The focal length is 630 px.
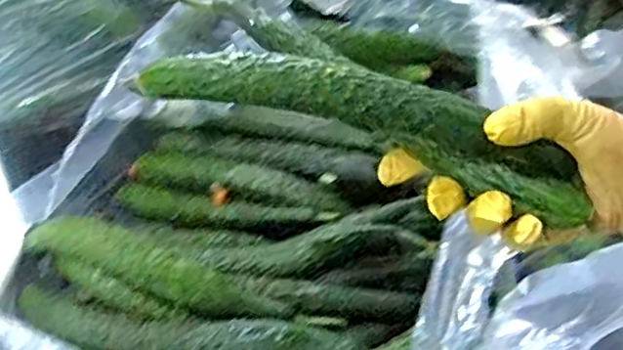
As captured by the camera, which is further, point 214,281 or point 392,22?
point 392,22

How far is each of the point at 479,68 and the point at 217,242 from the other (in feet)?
0.94

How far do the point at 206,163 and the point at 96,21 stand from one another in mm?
178

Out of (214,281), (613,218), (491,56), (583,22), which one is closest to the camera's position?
(613,218)

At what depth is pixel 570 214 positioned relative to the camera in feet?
1.17

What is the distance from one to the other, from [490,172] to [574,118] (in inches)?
2.15

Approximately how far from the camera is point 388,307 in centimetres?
49.7

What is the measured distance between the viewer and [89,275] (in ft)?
1.64

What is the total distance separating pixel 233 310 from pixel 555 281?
0.778 ft

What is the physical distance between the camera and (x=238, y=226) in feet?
1.91

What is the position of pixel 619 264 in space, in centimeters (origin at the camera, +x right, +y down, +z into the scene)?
(21.0, 6.1, 43.0)

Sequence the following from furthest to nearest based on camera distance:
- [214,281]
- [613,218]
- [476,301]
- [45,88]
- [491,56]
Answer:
[45,88]
[491,56]
[214,281]
[476,301]
[613,218]

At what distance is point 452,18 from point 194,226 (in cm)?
30.5

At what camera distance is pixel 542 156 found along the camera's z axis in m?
0.37

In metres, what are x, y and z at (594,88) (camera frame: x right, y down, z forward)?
(0.346, -0.106, 0.772)

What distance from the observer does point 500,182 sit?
36.9 centimetres

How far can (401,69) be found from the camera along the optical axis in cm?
59.3

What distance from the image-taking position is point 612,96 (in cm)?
79.1

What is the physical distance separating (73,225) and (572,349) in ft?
1.24

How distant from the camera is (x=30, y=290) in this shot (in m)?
0.52

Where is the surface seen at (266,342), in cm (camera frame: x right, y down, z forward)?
(-3.2, 11.8, 44.3)

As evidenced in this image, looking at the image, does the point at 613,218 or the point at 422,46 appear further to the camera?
the point at 422,46
